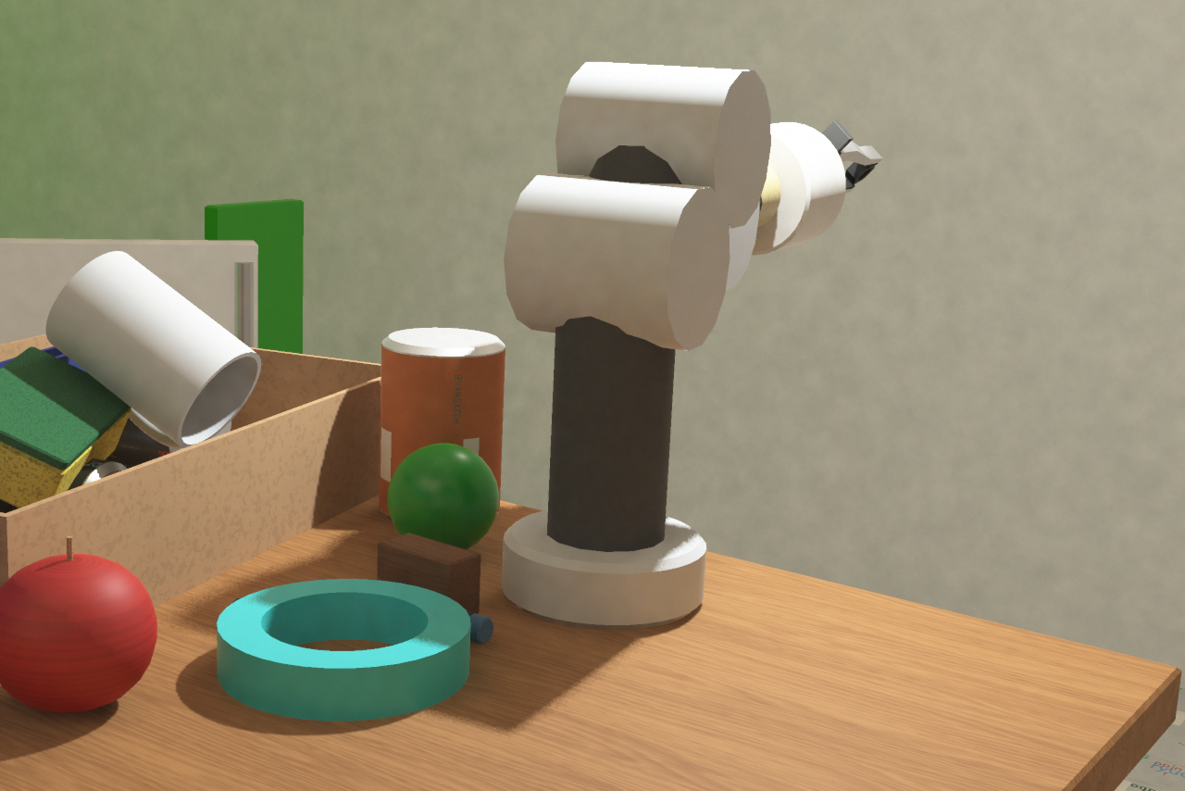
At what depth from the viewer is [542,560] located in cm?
81.0

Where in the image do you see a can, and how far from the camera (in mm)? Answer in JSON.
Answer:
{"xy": [440, 396], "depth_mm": 937}

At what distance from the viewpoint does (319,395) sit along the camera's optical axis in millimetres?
1071

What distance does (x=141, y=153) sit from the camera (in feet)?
13.600

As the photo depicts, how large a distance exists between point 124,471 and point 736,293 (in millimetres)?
2699

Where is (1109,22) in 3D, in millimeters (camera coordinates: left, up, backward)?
(-950, 685, -2961)

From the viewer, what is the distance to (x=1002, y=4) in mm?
3047

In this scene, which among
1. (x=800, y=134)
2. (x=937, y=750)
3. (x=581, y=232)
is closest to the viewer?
(x=937, y=750)

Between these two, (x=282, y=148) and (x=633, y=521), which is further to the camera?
(x=282, y=148)

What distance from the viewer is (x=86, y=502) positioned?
0.749 m

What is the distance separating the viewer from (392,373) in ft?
3.103

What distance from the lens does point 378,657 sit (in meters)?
0.697

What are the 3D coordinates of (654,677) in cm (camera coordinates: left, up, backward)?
(-2.9, -13.1, -75.1)

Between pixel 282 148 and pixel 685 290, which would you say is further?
pixel 282 148

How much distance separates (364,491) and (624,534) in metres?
0.245

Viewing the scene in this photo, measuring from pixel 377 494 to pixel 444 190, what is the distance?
2.757 metres

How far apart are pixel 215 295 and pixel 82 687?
1784mm

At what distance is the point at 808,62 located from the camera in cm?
324.9
